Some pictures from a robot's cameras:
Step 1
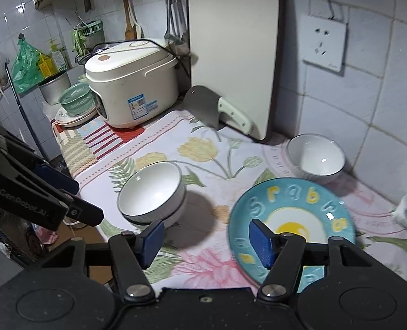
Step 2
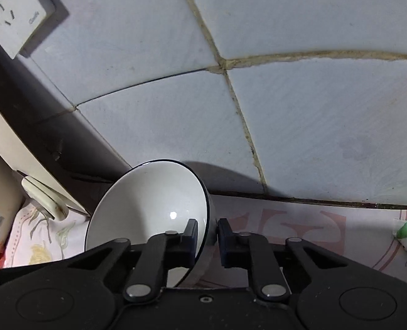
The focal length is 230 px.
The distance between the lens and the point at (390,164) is 11.4 cm.
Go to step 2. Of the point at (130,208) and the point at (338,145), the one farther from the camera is the point at (130,208).
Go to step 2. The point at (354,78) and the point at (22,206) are 59.2 cm apart.
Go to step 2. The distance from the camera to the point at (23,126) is 17.4 cm.
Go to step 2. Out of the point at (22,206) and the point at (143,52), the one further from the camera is the point at (22,206).
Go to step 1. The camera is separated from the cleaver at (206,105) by 57.7 cm.
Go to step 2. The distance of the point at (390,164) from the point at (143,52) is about 16.9 cm.
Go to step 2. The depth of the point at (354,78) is 8.5 cm.
